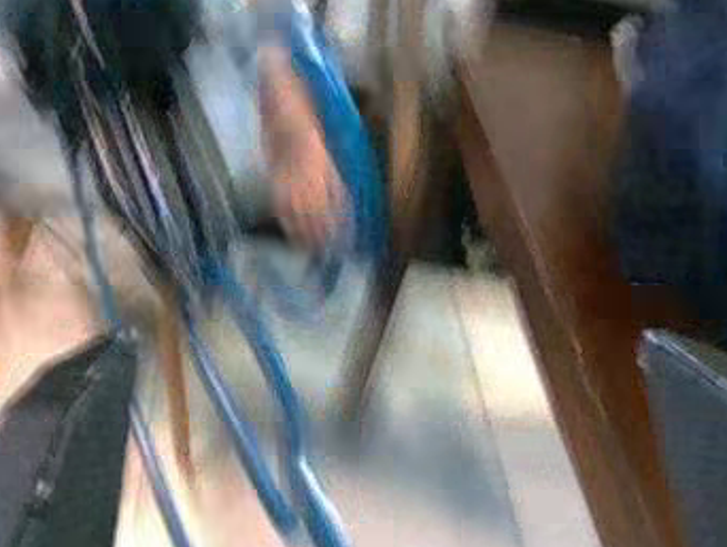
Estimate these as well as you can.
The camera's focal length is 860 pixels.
what depth is the point at 88,448 at
(in cm) Roughly is fine. Tell me briefly.
Approximately 9cm.
What depth would a depth sensor at the camera report for the point at 66,526 in cm? Roughly is fine. Tell me briefly.
I'd estimate 8cm.
What's the distance between the point at 100,543 and the point at 706,490 in cm? Roughly is fine. Tell me briefly.
I'd say 7cm.
Measure how far the point at 88,448 and the point at 66,526 are from each other. (in cm) Roughly is fine. Tell me briefly.
It's about 1cm.
Can you measure the point at 711,201 to the point at 71,488 in cm? Roughly is fine. Tell me briefly.
Around 56cm.
